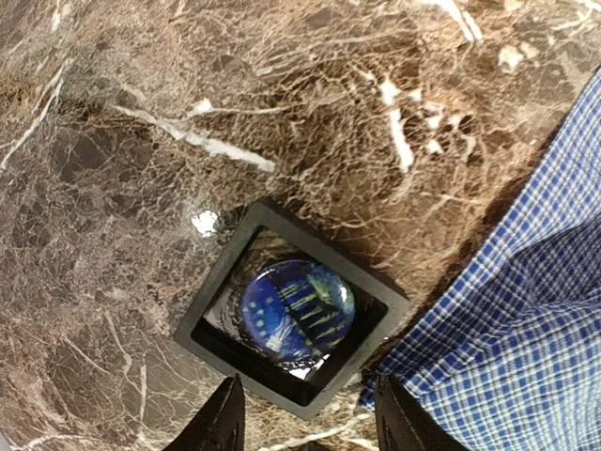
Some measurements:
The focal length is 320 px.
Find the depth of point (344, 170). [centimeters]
12.7 cm
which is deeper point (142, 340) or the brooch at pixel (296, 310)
point (142, 340)
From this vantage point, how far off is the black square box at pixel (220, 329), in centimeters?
13.5 cm
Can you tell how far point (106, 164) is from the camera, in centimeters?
13.6 cm
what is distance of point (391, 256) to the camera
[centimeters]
12.9 cm
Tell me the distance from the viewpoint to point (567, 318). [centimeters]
8.7 cm
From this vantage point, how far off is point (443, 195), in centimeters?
12.4 cm
